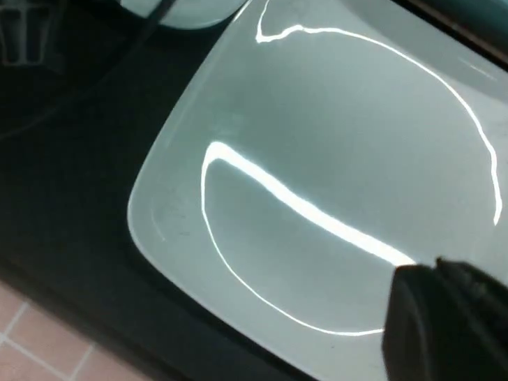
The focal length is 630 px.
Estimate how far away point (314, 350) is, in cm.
40.3
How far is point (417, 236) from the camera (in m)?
0.425
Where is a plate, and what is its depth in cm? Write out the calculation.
Pixel: (350, 164)
Edge pixels: (253, 341), (444, 33)
Span in pixels = sqrt((444 - 253)^2 + (341 - 33)^2) = 362 px
Actual span ≈ 24.7 cm
Distance = focal length * actual span / span in pixels = 630 * 24.7 / 362 = 43.0 cm
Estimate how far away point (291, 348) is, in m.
0.401
